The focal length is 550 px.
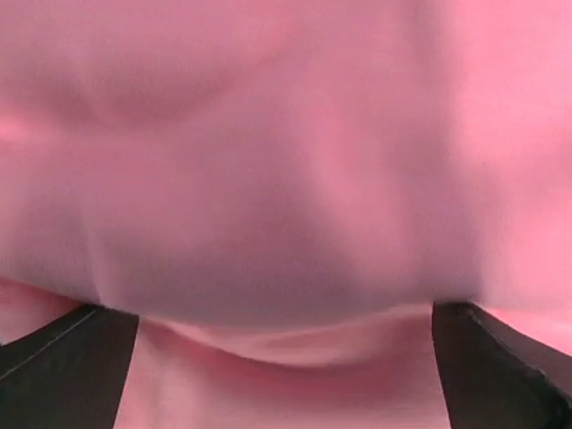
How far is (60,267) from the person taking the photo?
121 millimetres

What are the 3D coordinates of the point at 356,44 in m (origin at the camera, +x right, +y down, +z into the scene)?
(0.014, -0.034, 0.109)

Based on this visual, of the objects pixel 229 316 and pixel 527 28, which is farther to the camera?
pixel 229 316

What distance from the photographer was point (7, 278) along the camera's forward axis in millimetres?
122

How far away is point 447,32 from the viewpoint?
10.7 cm

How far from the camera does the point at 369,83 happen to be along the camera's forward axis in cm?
11.2

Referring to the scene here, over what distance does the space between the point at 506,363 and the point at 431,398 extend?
62 mm

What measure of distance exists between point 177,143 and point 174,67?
0.052 ft

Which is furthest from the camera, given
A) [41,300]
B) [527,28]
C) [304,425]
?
[304,425]

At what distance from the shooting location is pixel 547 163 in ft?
0.388

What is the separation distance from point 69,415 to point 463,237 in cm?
9.1

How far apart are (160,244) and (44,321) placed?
3.6 cm

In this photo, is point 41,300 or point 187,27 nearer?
point 187,27

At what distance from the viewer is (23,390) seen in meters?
0.091

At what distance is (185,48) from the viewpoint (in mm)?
108

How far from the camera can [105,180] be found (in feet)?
0.386

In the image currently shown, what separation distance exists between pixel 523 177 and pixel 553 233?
1.7 cm

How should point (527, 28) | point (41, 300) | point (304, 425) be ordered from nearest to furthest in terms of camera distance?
point (527, 28), point (41, 300), point (304, 425)

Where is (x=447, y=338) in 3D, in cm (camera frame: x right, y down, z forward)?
(3.9, 3.0, 12.9)

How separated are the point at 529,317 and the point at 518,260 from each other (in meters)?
0.019

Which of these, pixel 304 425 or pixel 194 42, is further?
pixel 304 425

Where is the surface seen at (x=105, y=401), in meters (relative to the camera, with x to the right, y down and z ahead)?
(-0.041, 0.043, 0.128)

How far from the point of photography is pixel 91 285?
12.3 cm
